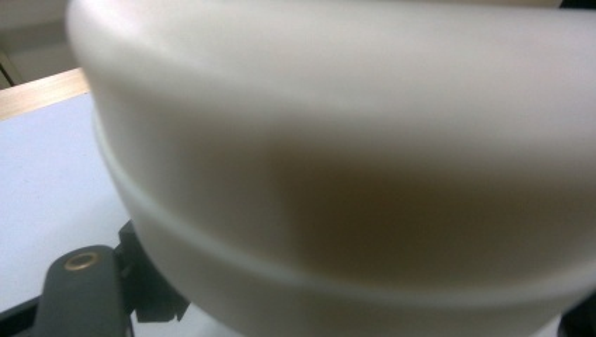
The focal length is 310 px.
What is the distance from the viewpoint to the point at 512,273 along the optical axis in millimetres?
68

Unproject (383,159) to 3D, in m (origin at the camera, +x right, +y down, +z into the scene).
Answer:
(0.020, -0.002, 0.074)

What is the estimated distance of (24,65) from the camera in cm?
106.7

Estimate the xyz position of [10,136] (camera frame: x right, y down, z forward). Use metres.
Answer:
(-0.186, -0.021, 0.196)

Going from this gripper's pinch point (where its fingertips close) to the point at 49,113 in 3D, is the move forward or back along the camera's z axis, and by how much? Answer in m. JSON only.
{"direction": "forward", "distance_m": 0.104}

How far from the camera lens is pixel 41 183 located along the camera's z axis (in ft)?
0.550

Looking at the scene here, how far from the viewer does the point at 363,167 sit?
0.071 meters

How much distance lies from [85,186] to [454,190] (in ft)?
0.597

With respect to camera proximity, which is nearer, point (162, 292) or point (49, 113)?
point (162, 292)

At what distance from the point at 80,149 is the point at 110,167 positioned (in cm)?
3.1

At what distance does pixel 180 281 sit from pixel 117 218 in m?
0.114

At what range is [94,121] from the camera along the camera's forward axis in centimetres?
21.2

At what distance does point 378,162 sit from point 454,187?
0.019m

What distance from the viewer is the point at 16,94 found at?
274 mm

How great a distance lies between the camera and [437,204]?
0.225 ft

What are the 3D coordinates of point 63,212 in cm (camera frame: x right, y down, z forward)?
(-11.9, 2.2, 15.4)

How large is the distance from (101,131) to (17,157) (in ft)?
0.153

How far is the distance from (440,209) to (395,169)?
0.044ft

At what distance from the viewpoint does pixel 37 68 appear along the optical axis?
1.096 metres

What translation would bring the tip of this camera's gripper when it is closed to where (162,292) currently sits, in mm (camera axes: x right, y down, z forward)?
(-35, 16, -56)

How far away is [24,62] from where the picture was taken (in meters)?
1.063
